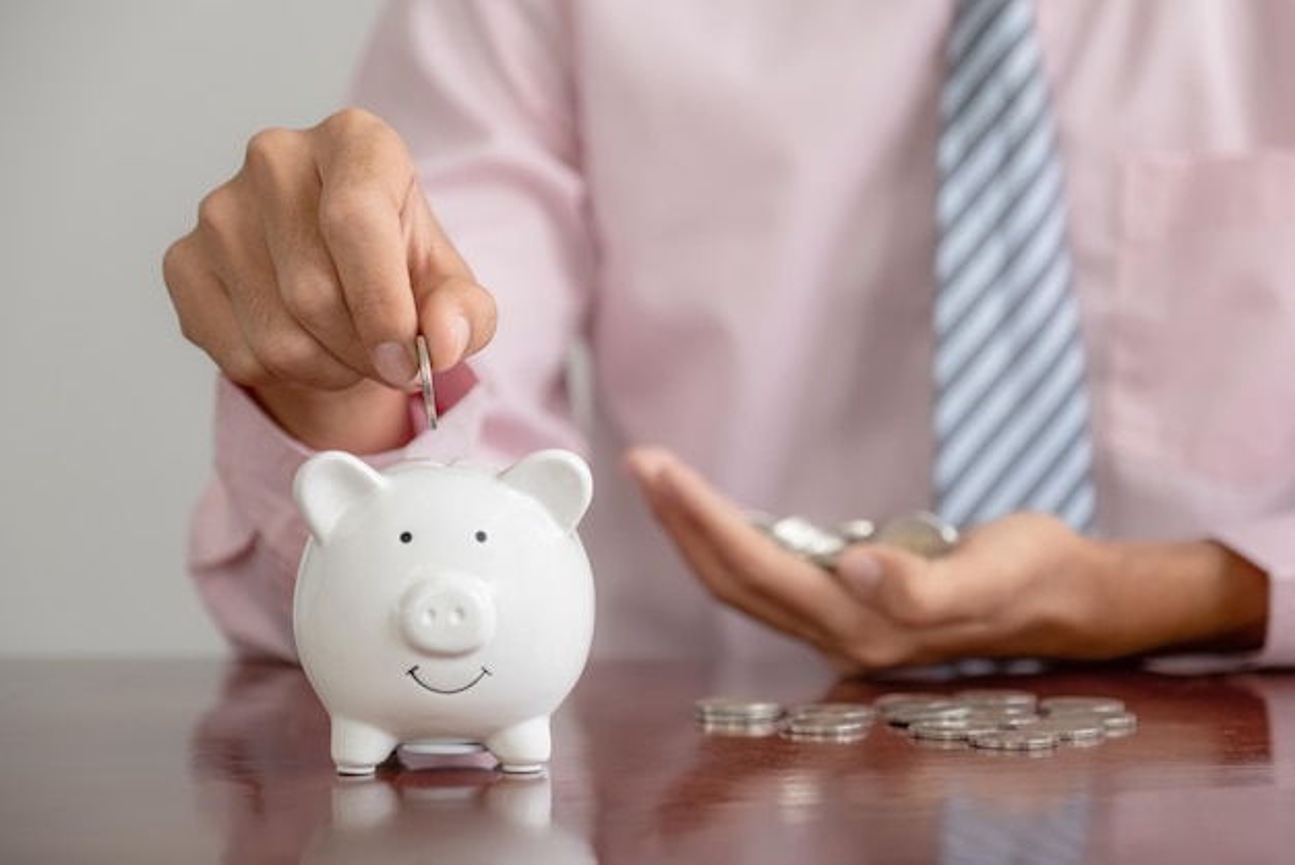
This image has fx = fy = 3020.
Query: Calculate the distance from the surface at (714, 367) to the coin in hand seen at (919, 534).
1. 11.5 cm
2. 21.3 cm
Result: 2
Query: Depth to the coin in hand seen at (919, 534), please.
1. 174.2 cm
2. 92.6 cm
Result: 2
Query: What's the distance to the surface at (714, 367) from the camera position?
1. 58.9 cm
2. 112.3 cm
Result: 2
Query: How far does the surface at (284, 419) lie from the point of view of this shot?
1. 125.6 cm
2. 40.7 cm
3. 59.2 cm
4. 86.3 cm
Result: 4
